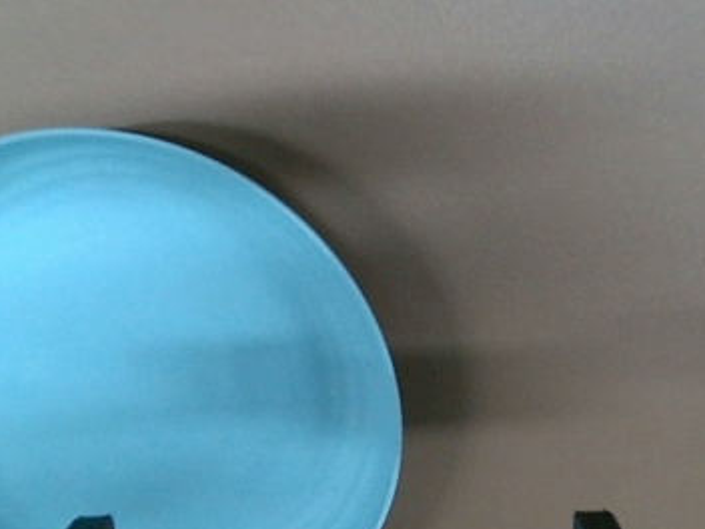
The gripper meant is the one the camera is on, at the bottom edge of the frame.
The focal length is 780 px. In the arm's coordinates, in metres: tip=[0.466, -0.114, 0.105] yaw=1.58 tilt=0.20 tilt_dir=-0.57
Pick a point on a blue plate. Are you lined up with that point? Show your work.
Blue plate: at (95, 359)
Spot straight below the gripper: (402, 314)
Offset right in the image ≈ -0.117 m
Offset up in the image ≈ -0.020 m
Image right, in the arm's axes = (cos(yaw), sin(yaw)) = (cos(1.58), sin(1.58)) = (-0.009, 1.000)
Image up, in the arm's axes = (-sin(yaw), cos(yaw)) = (-1.000, -0.009)
Move = offset right × image right + offset up × image up = -0.117 × (-0.009, 1.000) + (-0.020) × (-1.000, -0.009) = (0.021, -0.117) m
Target = tip + move = (0.466, -0.114) + (0.021, -0.117) = (0.487, -0.231) m
Distance to move = √(0.021² + (-0.117)²) = 0.119 m
Lined up (within 0.02 m)? 0.119 ≥ 0.02, so no
